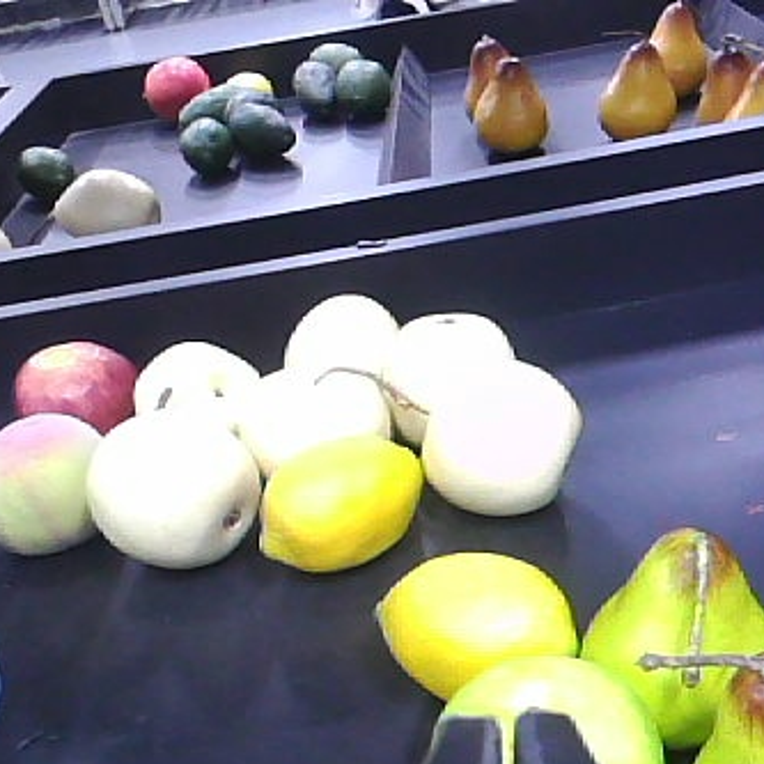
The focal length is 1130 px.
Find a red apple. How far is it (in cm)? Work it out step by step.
Position in the image: (173, 79)
Edges: (149, 104), (195, 62)
Size in the image = sqrt((195 - 149)**2 + (104 - 62)**2) = 62 px
Actual size ~ 7.9 cm
Depth = focal length * actual size / size in the image = 1130 * 7.9 / 62 = 144.0 cm
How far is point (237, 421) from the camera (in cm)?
62.6
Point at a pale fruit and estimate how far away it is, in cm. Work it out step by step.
Position in the image: (473, 609)
Edges: (389, 646), (558, 586)
Size in the image = sqrt((558 - 389)**2 + (646 - 586)**2) = 179 px
Actual size ~ 7.6 cm
Depth = focal length * actual size / size in the image = 1130 * 7.6 / 179 = 48.0 cm
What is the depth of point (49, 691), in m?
0.543
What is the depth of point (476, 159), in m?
1.174
